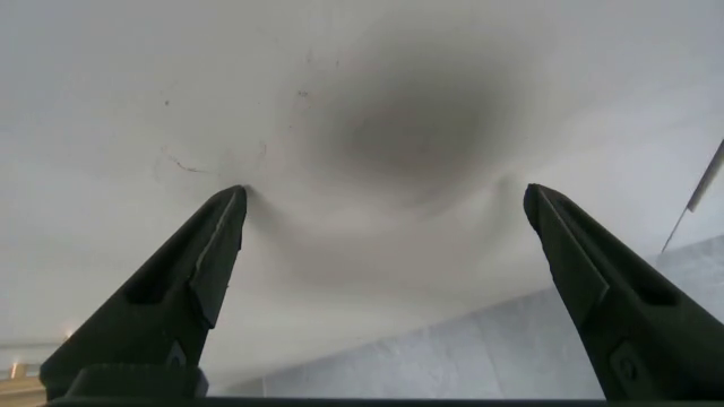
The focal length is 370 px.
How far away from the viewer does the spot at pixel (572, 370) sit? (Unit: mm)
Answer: 555 mm or so.
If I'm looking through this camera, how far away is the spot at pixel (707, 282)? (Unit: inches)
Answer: Estimated at 19.4 in.
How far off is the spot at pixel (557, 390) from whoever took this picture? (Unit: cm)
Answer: Maybe 56.2 cm.
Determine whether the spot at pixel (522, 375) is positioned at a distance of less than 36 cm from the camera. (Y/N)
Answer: N
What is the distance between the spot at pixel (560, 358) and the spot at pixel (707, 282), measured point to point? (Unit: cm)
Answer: Close to 22.2 cm.
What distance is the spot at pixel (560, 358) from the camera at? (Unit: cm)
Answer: Roughly 56.6 cm from the viewpoint.
